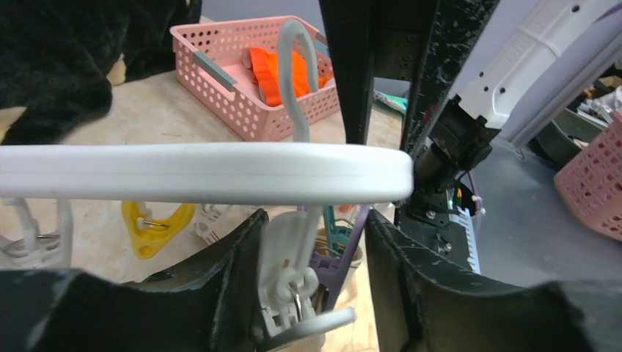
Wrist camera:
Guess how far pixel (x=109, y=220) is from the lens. 31.8cm
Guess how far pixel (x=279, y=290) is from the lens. 12.8cm
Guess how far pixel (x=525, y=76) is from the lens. 37.9cm
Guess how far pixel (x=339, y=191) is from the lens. 7.0cm
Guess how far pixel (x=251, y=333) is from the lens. 10.6cm
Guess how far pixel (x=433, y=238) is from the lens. 45.3cm
